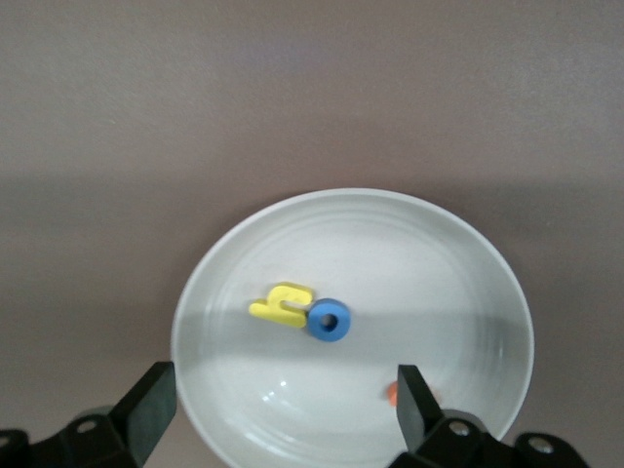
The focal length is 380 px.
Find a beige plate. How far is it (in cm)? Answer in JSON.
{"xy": [428, 263], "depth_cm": 21.2}
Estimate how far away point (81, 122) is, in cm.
20.6
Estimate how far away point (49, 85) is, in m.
0.202
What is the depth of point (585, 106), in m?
0.196
